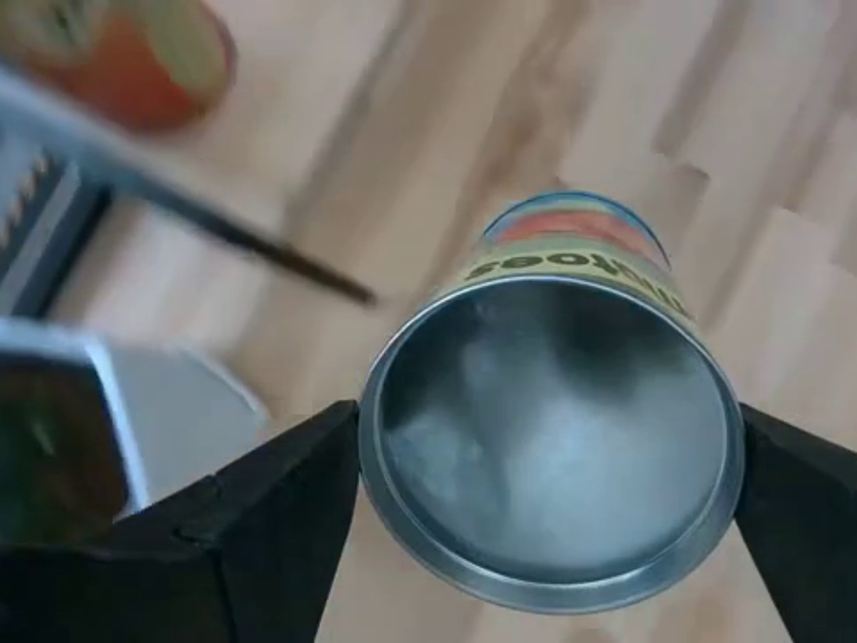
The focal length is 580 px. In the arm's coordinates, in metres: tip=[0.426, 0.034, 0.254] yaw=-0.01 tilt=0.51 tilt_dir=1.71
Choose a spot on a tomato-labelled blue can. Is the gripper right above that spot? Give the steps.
Tomato-labelled blue can: pixel (550, 445)
Going straight down, the gripper lands at: (541, 426)
Offset right in the image ≈ 0.002 m
Offset up in the image ≈ -0.004 m
Image right, in the arm's axes = (cos(yaw), sin(yaw)) = (cos(-0.01), sin(-0.01)) = (1.000, -0.010)
Image up, in the arm's axes = (-sin(yaw), cos(yaw)) = (0.010, 1.000)
Move = offset right × image right + offset up × image up = 0.002 × (1.000, -0.010) + (-0.004) × (0.010, 1.000) = (0.002, -0.004) m
New position = tip + move = (0.426, 0.034) + (0.002, -0.004) = (0.428, 0.030) m
Distance to move = √(0.002² + (-0.004)²) = 0.004 m
Lined up (within 0.02 m)? 0.004 < 0.02, so yes
